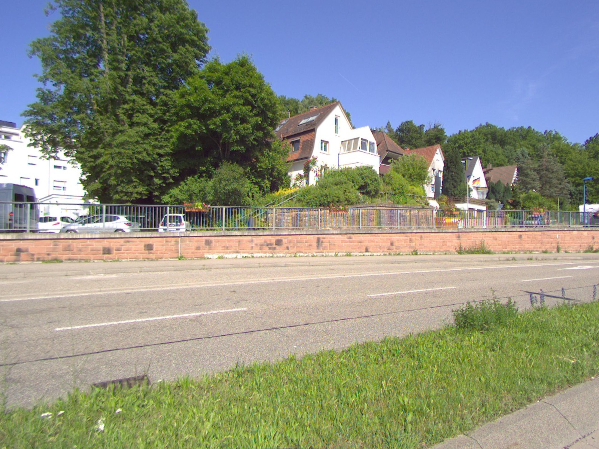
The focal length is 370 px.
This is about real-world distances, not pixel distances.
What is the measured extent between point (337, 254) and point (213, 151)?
50.9 feet

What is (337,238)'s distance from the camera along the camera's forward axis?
58.7 feet

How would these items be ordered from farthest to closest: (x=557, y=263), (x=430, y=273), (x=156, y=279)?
(x=557, y=263)
(x=430, y=273)
(x=156, y=279)

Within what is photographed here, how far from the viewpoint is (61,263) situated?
38.3 ft

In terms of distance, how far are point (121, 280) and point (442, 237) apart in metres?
16.6

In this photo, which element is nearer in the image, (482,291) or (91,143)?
(482,291)

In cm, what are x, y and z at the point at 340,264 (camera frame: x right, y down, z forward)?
(154, 144, 1384)

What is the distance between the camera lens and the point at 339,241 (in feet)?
58.9

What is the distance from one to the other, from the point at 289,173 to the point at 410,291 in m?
28.1

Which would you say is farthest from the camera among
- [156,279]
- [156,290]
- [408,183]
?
[408,183]

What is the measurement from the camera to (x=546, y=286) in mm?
9633

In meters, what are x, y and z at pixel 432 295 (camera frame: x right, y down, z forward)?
(2.91, 1.49, 8.10)

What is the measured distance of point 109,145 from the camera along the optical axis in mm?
26842

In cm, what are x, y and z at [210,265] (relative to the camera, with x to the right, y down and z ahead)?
(-304, 134, 1255)

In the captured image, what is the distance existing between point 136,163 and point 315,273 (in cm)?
2010

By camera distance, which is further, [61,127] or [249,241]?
[61,127]

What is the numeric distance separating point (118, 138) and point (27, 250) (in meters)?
14.5

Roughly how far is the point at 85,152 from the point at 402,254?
23797mm

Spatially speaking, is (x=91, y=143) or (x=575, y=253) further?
(x=91, y=143)

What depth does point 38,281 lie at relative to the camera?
884 centimetres

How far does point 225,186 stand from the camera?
23391mm

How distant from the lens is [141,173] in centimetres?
2714

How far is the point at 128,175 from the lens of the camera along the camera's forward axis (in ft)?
85.0
